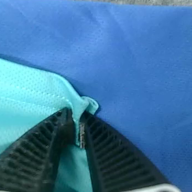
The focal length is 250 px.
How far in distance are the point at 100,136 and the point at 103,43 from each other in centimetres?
4.2

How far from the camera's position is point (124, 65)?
11.8cm

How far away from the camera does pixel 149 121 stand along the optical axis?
0.428ft

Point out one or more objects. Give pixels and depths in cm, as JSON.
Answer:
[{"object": "blue shirt", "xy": [153, 53], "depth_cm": 11.5}]

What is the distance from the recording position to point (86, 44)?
113mm

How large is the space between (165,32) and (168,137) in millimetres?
56

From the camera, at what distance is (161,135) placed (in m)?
0.134

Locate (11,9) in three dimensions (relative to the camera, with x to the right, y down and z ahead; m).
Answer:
(-0.036, -0.037, 0.105)

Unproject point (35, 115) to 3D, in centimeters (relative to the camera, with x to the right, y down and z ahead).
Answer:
(-2.9, 0.9, 12.1)

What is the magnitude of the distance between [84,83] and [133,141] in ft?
0.135

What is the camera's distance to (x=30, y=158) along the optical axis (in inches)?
3.72

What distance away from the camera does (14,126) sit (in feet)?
0.393

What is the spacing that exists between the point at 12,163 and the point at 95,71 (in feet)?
0.177

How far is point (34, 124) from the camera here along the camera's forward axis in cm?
12.1

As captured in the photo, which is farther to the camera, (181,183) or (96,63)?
(181,183)

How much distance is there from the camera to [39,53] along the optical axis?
11.3cm

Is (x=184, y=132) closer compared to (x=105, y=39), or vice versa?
(x=105, y=39)
